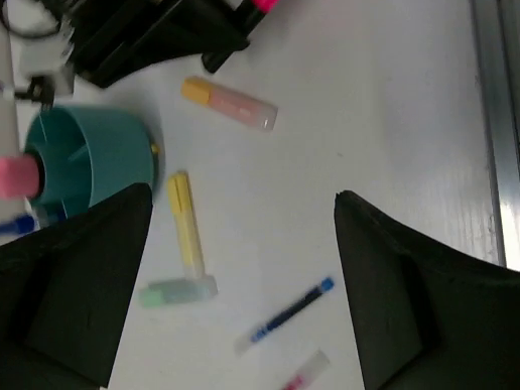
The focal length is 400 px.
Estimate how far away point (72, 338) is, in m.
0.09
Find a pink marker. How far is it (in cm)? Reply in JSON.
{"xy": [11, 177], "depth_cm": 37.5}
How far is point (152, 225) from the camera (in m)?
0.48
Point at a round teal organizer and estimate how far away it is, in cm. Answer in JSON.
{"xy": [92, 150], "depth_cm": 38.4}
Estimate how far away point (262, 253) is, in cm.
38.7
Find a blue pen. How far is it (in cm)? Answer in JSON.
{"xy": [325, 286], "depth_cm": 34.4}
